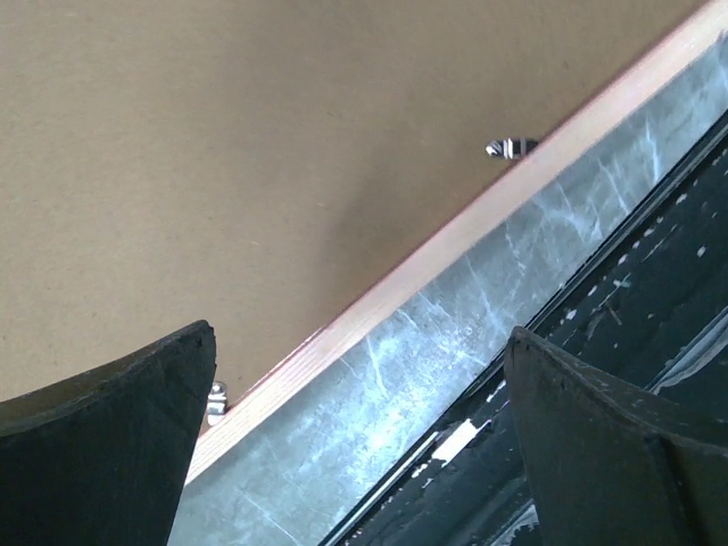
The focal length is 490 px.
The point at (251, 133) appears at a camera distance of 0.243 m.
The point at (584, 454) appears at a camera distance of 0.091 m.
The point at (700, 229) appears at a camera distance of 0.248 m.
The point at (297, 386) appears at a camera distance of 0.263 m.
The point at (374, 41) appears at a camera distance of 0.231 m.
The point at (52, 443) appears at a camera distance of 0.076 m.
